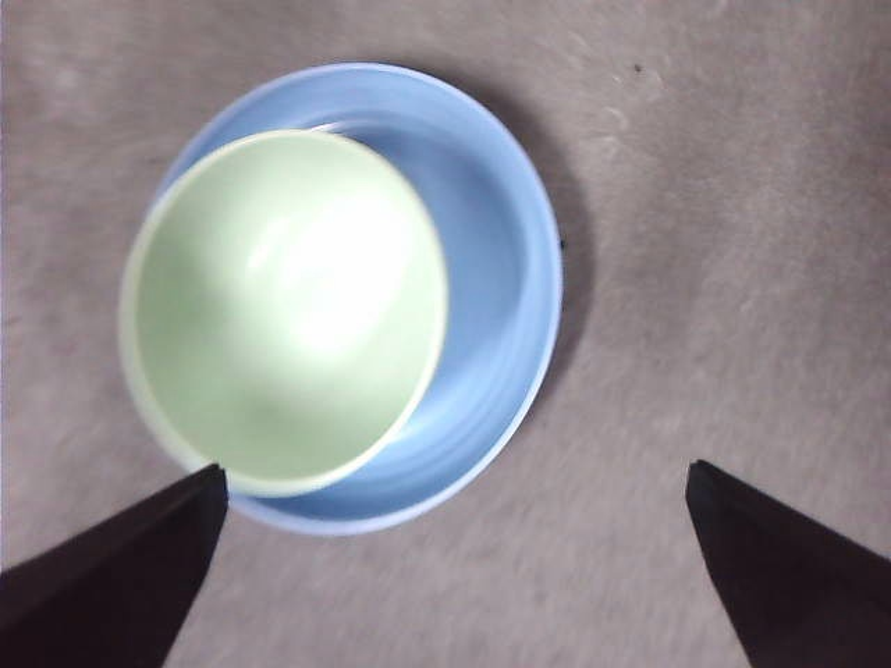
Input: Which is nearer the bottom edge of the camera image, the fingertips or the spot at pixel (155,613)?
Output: The spot at pixel (155,613)
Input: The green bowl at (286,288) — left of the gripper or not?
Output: Yep
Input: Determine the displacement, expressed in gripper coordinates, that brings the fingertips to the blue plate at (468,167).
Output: 0.5 cm right, 3.8 cm up, 19.6 cm forward
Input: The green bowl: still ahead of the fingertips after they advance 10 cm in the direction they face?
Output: Yep
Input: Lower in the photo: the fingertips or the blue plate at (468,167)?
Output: The fingertips
